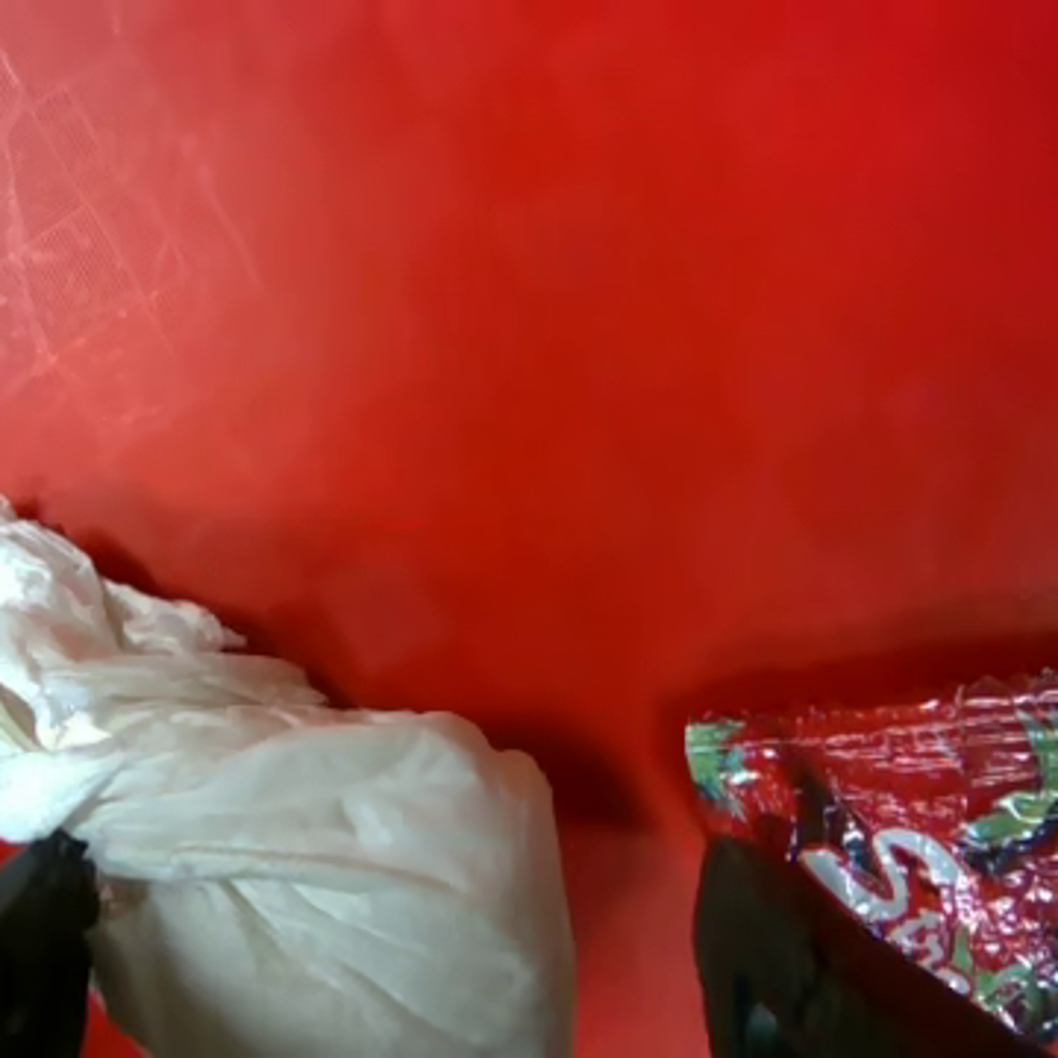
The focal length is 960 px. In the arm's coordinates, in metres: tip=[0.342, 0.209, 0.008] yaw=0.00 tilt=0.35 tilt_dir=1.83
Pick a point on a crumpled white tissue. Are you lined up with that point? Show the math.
Crumpled white tissue: pixel (257, 824)
Where the gripper would land: (391, 876)
Gap right in the image ≈ -0.012 m
Gap up in the image ≈ 0.007 m
Image right, in the arm's axes = (cos(yaw), sin(yaw)) = (cos(0.00), sin(0.00)) = (1.000, 0.000)
Image up, in the arm's axes = (-sin(yaw), cos(yaw)) = (0.000, 1.000)
Move = gap right · image right + gap up · image up = -0.012 · (1.000, 0.000) + 0.007 · (0.000, 1.000) = (-0.012, 0.007) m
Target = tip + move = (0.342, 0.209) + (-0.012, 0.007) = (0.330, 0.216) m
Distance to move = √((-0.012)² + 0.007²) = 0.014 m
Lined up (within 0.02 m)? 0.014 < 0.02, so yes
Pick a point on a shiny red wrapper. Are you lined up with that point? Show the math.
Shiny red wrapper: pixel (1018, 824)
Where the gripper would land: (391, 876)
Gap right in the image ≈ 0.062 m
Gap up in the image ≈ 0.005 m
Image right, in the arm's axes = (cos(yaw), sin(yaw)) = (cos(0.00), sin(0.00)) = (1.000, 0.000)
Image up, in the arm's axes = (-sin(yaw), cos(yaw)) = (0.000, 1.000)
Move = gap right · image right + gap up · image up = 0.062 · (1.000, 0.000) + 0.005 · (0.000, 1.000) = (0.062, 0.005) m
Target = tip + move = (0.342, 0.209) + (0.062, 0.005) = (0.404, 0.214) m
Distance to move = √(0.062² + 0.005²) = 0.062 m
Lined up (within 0.02 m)? 0.062 ≥ 0.02, so no
